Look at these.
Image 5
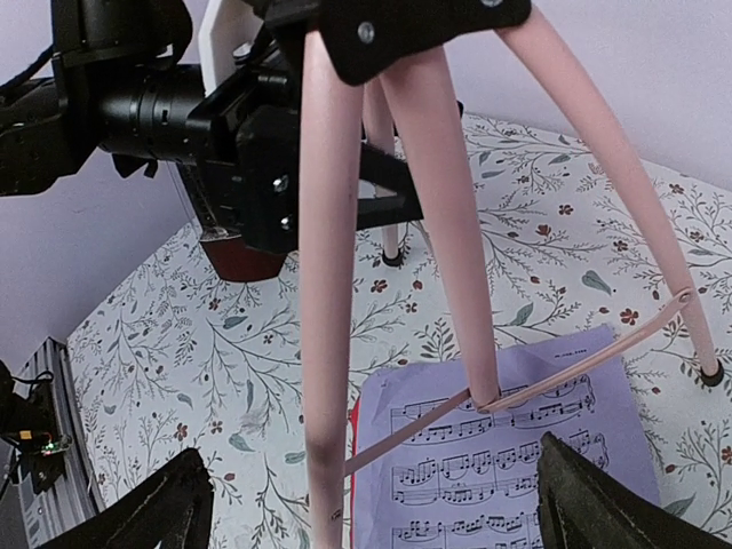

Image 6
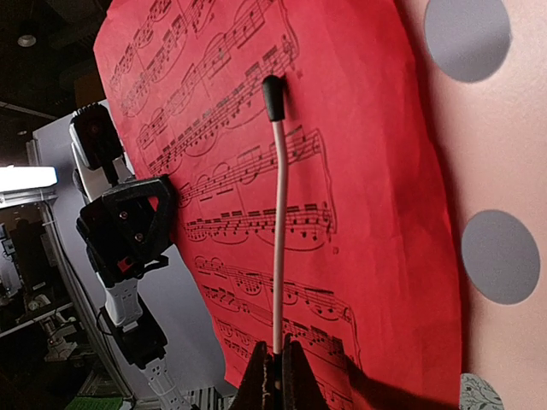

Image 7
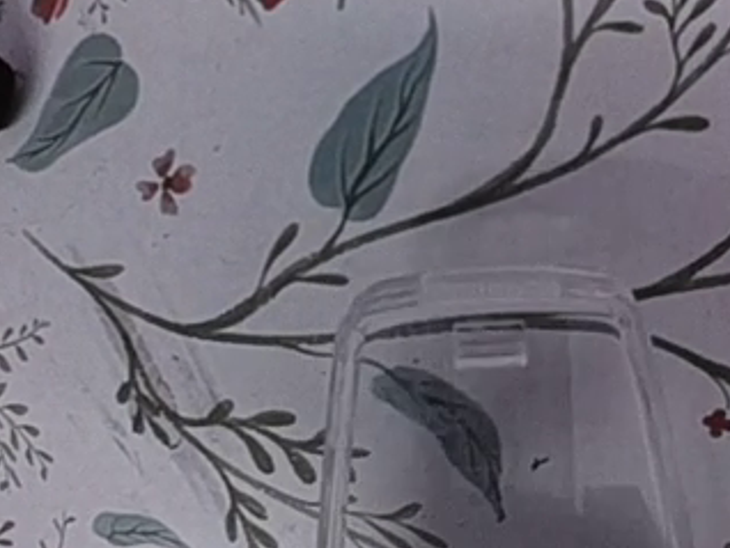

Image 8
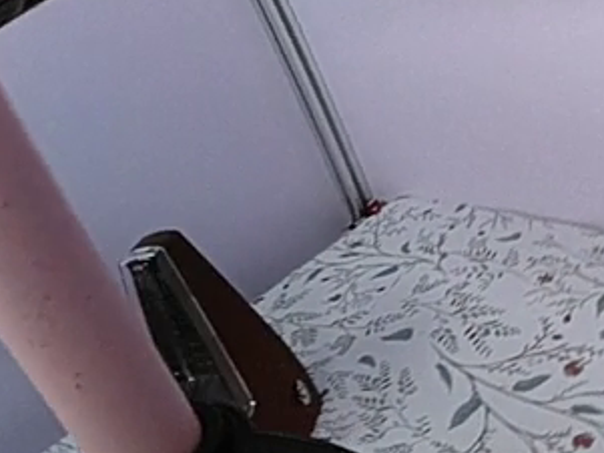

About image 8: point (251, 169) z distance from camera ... 84.9 cm
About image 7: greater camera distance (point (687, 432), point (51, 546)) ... point (51, 546)
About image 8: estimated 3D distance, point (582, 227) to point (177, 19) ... 49.8 cm
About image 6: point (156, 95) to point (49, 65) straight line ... 303.5 cm
